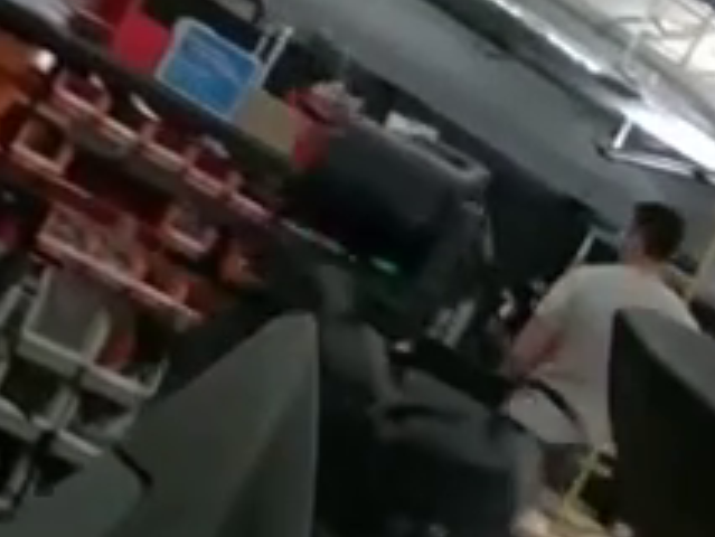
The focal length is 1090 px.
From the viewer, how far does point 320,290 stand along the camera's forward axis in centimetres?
42.6

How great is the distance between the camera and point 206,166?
2327mm

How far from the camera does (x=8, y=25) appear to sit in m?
2.49

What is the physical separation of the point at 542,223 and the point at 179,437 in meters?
5.14

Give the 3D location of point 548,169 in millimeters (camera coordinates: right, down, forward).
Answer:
(912, -480, 5151)

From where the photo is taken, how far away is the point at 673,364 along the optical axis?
9.1cm

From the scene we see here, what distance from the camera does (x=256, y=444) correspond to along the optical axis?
7.5cm

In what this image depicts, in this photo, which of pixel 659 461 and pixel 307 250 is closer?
pixel 659 461

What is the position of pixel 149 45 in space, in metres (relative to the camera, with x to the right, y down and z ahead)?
(-0.444, -0.478, 2.276)

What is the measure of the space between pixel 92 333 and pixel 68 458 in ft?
0.84

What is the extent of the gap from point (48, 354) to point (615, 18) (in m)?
3.73

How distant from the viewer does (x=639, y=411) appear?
0.318 feet

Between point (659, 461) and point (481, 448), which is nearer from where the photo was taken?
point (659, 461)

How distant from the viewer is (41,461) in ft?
7.38

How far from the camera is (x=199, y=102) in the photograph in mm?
2238

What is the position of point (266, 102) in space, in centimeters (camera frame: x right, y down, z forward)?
(-19.3, -35.7, 228.9)

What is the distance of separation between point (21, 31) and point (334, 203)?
2.20 m

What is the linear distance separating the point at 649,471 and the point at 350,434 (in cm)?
35.3

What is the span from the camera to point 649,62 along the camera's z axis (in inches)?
202.46
